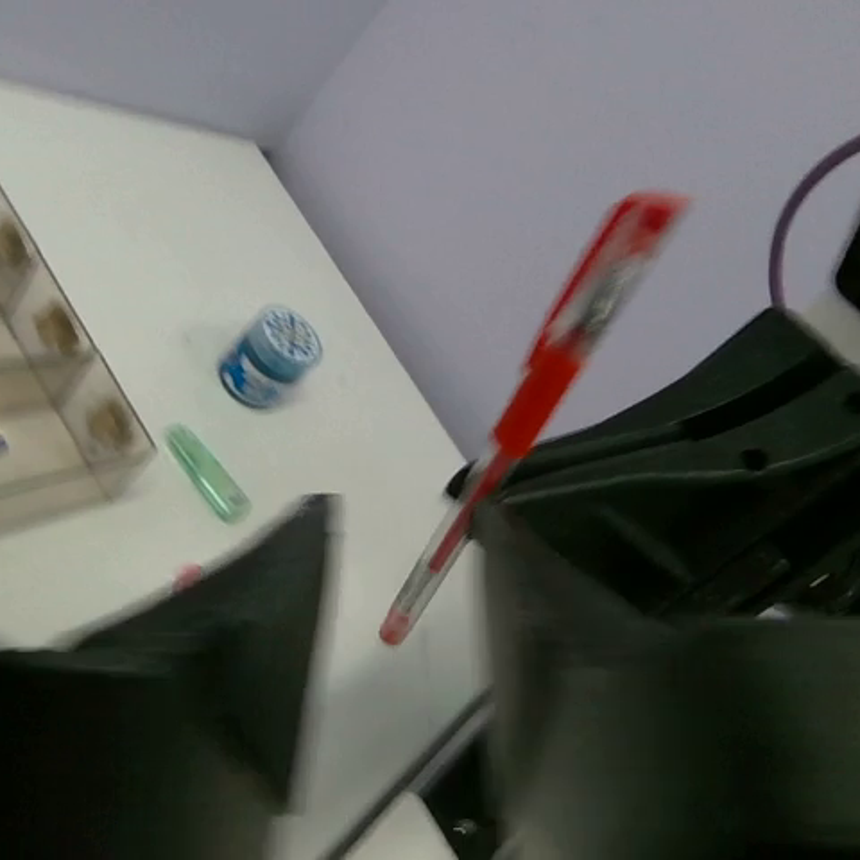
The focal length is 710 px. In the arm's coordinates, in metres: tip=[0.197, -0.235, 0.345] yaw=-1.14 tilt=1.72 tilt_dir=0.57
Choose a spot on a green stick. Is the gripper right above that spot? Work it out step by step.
Green stick: pixel (206, 472)
Where the gripper would land: left of the picture
Gap right in the picture ≈ 0.041 m
Gap up in the picture ≈ 0.290 m
Picture right, in the arm's axes = (cos(yaw), sin(yaw)) = (cos(-1.14), sin(-1.14)) = (0.418, -0.909)
Picture up, in the arm's axes = (-sin(yaw), cos(yaw)) = (0.909, 0.418)
Move = gap right × picture right + gap up × picture up = 0.041 × (0.418, -0.909) + 0.290 × (0.909, 0.418) = (0.281, 0.084) m
Target = tip + move = (0.197, -0.235) + (0.281, 0.084) = (0.478, -0.151) m
Length of the move = √(0.281² + 0.084²) = 0.293 m
Lined up (within 0.02 m)? 0.293 ≥ 0.02, so no
